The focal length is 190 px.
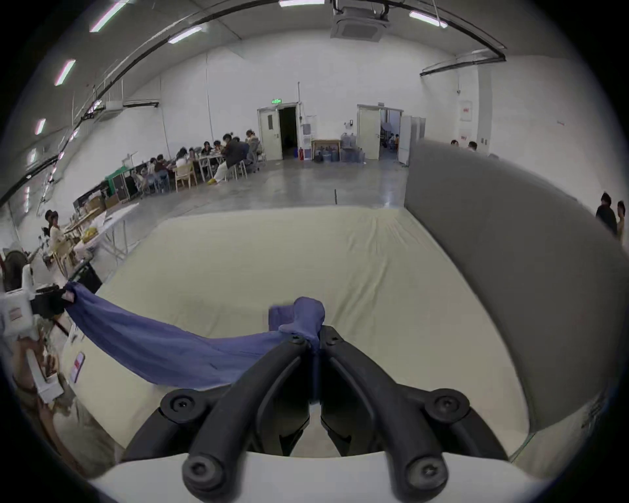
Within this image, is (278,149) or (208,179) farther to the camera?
(278,149)

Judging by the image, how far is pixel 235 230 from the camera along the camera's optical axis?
40.80 inches

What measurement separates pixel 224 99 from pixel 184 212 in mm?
5418

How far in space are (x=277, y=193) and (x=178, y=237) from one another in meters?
2.43

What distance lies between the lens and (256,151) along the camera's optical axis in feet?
15.77

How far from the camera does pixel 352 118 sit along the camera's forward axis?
5446mm

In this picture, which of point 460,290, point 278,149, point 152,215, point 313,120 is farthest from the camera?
point 278,149

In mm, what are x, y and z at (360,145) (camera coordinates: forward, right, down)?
(6060, 1717, -3922)

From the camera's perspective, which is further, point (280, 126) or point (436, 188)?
point (280, 126)

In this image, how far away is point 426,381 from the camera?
34.7 centimetres

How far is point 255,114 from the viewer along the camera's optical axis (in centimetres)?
535.1

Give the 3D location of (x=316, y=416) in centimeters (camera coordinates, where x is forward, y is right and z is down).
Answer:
(31.2, 0.6, 37.1)

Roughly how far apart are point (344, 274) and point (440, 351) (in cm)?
43.5

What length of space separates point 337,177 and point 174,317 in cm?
417.8

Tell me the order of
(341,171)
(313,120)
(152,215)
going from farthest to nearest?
(313,120)
(341,171)
(152,215)

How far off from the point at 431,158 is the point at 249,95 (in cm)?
716.7

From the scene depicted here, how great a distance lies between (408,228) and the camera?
973mm

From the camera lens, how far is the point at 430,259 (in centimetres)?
74.2

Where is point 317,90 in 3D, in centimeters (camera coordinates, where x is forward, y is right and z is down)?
(486.0, 9.9, -556.7)

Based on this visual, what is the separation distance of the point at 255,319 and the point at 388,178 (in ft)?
15.00

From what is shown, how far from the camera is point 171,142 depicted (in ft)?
18.10

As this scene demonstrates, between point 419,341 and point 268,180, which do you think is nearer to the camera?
point 419,341

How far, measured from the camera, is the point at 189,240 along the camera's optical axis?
3.200 feet
